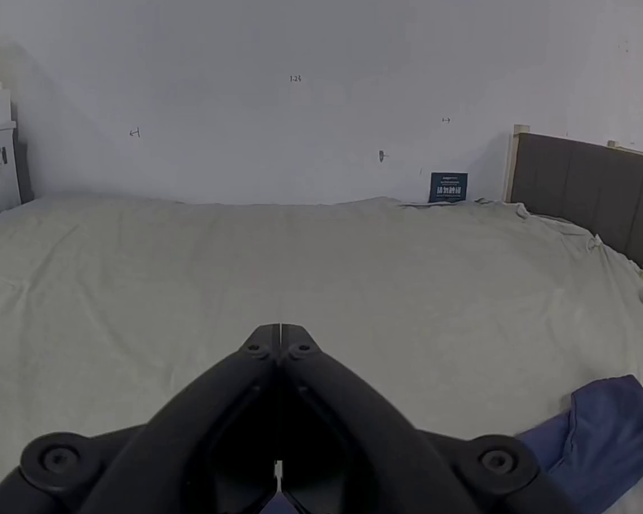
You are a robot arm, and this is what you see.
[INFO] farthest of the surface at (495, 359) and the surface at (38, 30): the surface at (38, 30)
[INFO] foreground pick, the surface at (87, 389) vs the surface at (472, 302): the surface at (87, 389)
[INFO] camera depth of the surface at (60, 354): 0.352 meters
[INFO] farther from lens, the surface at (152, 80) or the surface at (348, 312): the surface at (152, 80)
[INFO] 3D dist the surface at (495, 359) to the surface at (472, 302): 0.152 meters
